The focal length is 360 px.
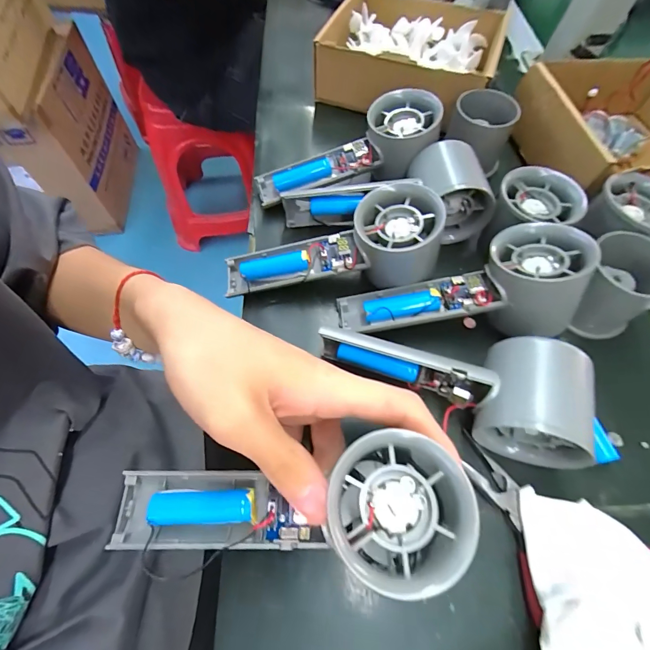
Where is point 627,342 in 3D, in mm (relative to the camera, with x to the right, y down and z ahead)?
(210, 12, 248)

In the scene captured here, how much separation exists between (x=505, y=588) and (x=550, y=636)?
0.089ft

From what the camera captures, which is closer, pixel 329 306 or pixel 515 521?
pixel 515 521

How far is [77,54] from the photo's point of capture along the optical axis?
1093mm

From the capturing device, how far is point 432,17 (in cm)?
36.2

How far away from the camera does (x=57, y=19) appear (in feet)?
3.279

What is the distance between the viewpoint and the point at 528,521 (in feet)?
0.640

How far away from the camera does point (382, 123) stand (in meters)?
0.291

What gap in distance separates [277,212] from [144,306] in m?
0.165

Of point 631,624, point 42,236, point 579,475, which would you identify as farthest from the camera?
point 42,236

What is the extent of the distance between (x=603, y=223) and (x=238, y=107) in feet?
2.146

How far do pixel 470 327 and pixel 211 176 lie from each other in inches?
51.08

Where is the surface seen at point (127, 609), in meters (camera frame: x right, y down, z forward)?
(-0.150, 0.217, 0.272)

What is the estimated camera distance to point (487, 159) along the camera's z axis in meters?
0.320

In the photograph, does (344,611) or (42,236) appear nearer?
(344,611)

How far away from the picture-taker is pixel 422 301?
23.9cm

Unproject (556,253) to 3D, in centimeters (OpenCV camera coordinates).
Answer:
(14.5, -4.5, 22.4)

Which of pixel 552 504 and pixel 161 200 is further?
pixel 161 200

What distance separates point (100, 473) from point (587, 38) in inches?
23.18

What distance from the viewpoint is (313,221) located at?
0.977 ft

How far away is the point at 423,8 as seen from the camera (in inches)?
13.86

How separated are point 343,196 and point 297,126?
0.477 feet

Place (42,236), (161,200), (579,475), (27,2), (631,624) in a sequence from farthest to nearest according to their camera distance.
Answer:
(161,200)
(27,2)
(42,236)
(579,475)
(631,624)
